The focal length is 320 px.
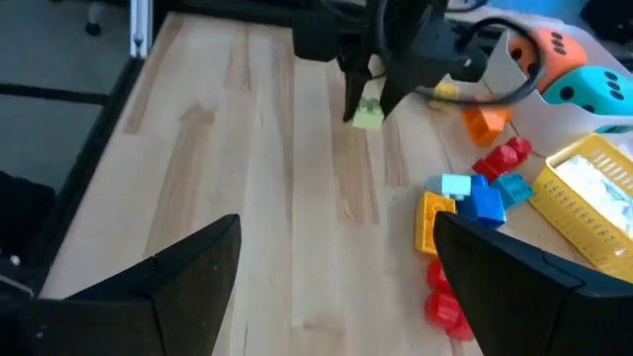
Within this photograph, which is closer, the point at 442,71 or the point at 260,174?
the point at 442,71

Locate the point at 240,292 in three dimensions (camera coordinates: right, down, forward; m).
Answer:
(-0.060, 0.092, 0.259)

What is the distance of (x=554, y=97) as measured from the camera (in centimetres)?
40.9

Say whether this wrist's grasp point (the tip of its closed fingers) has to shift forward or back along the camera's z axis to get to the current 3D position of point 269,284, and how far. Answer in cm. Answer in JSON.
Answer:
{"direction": "forward", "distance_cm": 15.8}

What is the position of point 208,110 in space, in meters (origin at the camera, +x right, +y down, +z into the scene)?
(-0.123, -0.077, 0.368)

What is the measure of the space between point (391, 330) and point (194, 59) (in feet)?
1.27

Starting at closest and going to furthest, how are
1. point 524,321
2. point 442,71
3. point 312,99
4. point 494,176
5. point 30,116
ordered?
point 524,321, point 442,71, point 494,176, point 312,99, point 30,116

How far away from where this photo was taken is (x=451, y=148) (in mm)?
399

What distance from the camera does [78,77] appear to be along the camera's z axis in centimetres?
139.3

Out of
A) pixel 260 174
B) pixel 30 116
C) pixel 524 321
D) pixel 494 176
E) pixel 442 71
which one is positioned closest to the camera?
pixel 524 321

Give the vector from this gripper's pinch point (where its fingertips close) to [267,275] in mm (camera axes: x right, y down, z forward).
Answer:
(-51, 64, 162)

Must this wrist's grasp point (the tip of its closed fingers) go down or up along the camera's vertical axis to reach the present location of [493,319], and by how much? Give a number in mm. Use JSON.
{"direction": "down", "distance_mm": 19}

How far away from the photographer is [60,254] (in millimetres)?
253

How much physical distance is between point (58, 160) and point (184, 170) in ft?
3.73

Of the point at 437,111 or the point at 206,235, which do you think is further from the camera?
the point at 437,111

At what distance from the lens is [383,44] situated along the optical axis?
26.8 centimetres

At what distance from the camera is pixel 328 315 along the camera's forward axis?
0.855 ft

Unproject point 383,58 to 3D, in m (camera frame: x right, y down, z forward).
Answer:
(0.057, -0.100, 0.271)

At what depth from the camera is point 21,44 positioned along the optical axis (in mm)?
1450

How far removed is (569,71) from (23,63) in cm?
190.1

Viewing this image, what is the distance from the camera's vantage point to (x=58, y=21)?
62.51 inches

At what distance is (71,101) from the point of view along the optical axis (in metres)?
1.31

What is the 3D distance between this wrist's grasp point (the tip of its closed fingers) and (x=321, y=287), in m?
0.18

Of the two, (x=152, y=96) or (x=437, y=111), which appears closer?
(x=152, y=96)

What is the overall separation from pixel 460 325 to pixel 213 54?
1.365 ft

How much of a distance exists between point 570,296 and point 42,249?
1.074 feet

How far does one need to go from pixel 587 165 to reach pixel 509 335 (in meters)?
0.39
